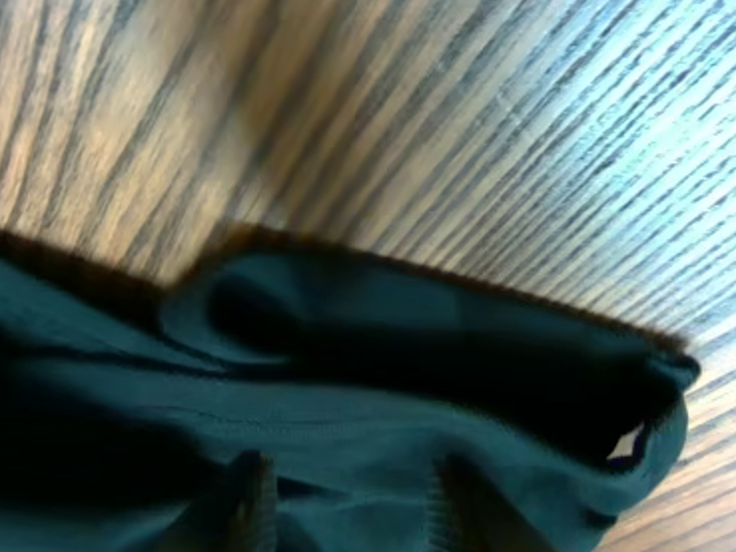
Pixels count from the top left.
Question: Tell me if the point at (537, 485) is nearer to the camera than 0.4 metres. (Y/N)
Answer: Y.

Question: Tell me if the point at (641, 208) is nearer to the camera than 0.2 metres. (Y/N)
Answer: Y.

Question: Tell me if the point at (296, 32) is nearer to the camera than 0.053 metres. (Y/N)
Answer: N.

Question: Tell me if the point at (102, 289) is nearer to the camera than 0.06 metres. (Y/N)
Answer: N.

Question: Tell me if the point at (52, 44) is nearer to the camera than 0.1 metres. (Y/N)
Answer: Y.

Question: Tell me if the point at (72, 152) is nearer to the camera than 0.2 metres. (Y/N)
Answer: Y.

